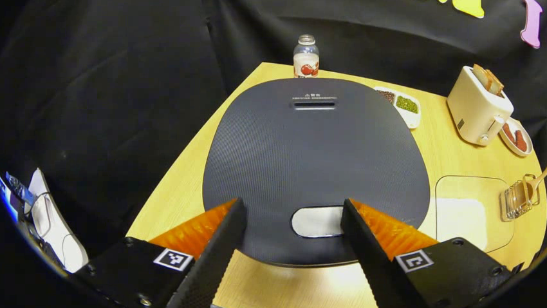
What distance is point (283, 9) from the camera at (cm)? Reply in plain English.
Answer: Around 49.5 centimetres.
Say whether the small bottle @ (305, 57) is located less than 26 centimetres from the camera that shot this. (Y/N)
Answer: N
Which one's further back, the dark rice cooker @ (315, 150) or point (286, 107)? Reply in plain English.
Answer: Point (286, 107) is deeper.
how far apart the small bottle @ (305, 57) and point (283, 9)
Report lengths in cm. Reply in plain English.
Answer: Approximately 29.5 centimetres.
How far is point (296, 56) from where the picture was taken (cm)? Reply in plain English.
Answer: Roughly 40.2 centimetres from the viewpoint.
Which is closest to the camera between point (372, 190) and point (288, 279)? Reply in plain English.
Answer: Should be point (372, 190).
